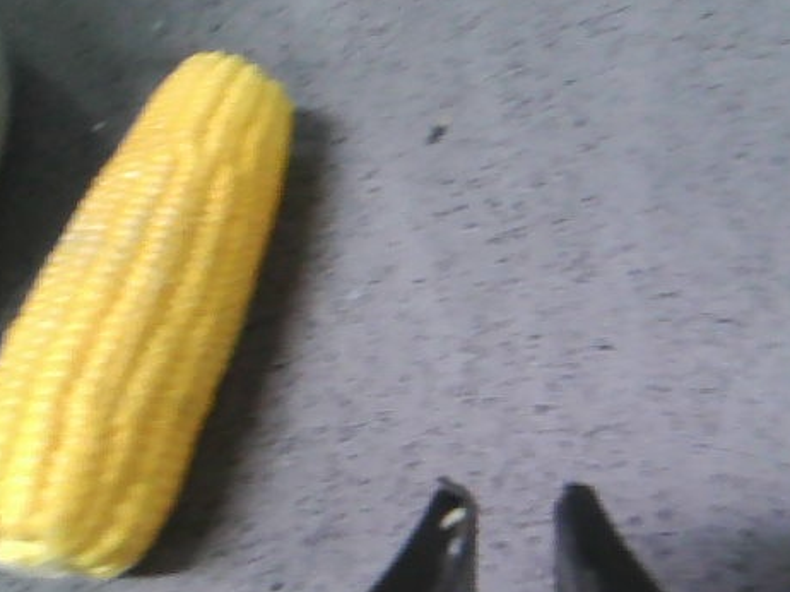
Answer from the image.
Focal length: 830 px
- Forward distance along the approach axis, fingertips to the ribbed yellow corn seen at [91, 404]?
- Roughly 77 mm.
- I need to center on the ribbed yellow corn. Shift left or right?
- Left.
